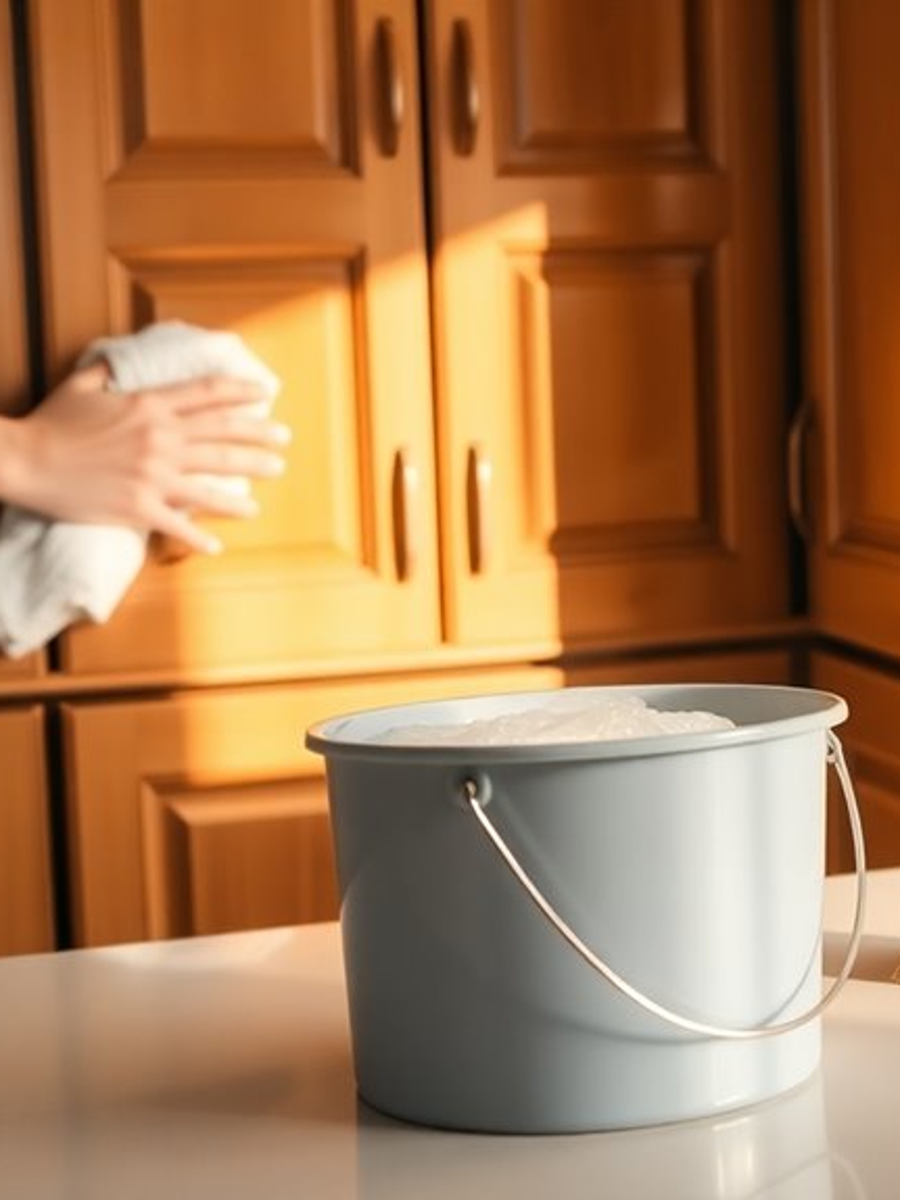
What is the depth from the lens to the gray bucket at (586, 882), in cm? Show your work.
Opposite edges: (339, 910), (865, 906)
Physical span across the view ≈ 15.9 cm
Span in pixels = √((865 − 339)² + (910 − 906)²) = 526 px
Focal length ≈ 2140 px
Distance from the camera = focal length × physical span ÷ span in pixels = 2140 × 15.9 ÷ 526 = 64.7 cm
